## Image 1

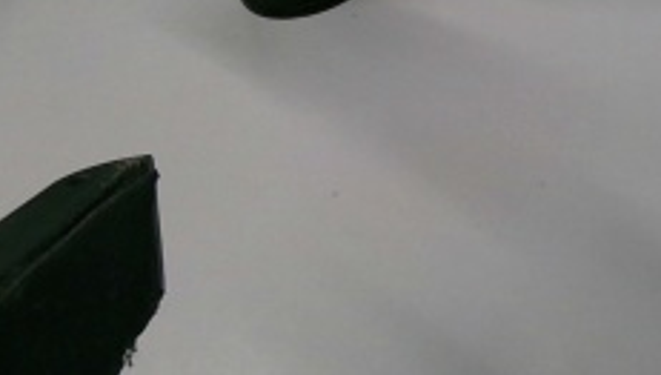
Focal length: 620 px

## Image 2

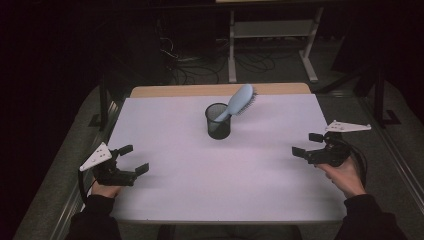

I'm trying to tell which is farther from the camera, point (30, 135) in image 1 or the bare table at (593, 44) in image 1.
Point (30, 135) in image 1.
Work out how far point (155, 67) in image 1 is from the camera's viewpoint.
That's 34cm.
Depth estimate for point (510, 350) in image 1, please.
It's about 19cm away.
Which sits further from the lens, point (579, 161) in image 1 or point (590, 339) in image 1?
Looks like point (579, 161) in image 1.
